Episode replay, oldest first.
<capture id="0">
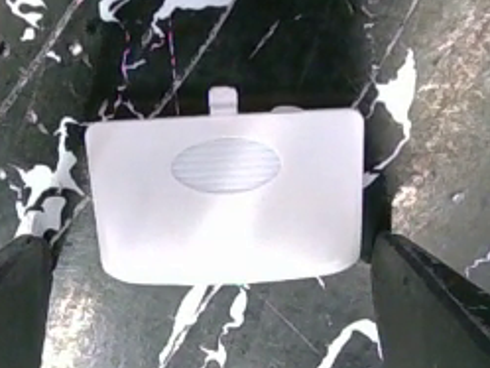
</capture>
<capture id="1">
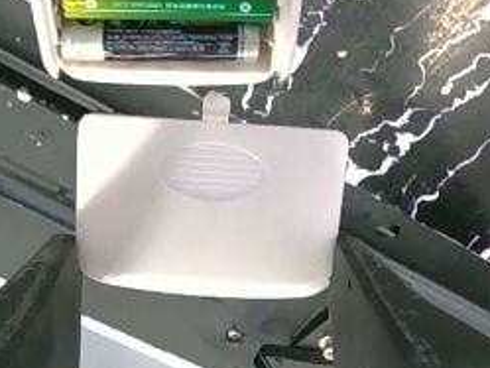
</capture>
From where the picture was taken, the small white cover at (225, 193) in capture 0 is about 13.8 cm away.
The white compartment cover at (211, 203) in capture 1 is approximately 5.0 cm in width.
